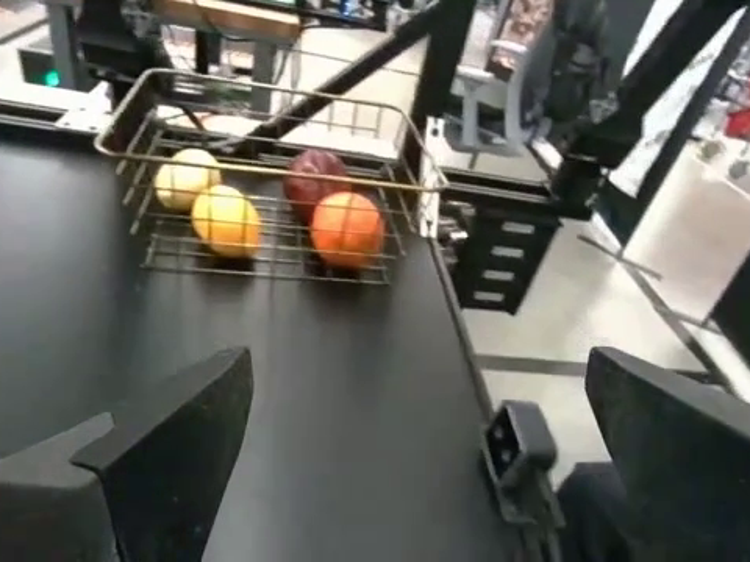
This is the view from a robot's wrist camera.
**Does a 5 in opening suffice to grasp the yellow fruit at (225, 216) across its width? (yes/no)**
yes

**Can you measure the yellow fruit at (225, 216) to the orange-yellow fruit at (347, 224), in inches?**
4.4 in

